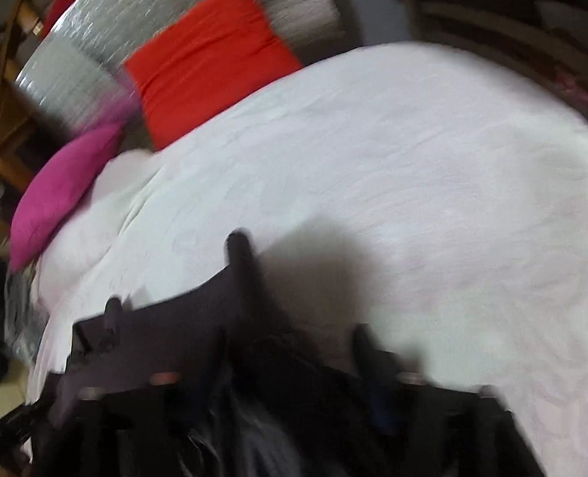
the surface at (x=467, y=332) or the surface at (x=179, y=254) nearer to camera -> The surface at (x=467, y=332)
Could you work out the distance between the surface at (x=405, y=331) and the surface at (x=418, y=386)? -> ~2.6 in
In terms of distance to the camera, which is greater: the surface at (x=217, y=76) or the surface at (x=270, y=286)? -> The surface at (x=217, y=76)
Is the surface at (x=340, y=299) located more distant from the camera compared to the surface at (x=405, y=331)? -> Yes
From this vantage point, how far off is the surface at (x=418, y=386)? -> ~2.8 in
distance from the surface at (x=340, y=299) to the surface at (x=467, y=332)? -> ~3.2 in
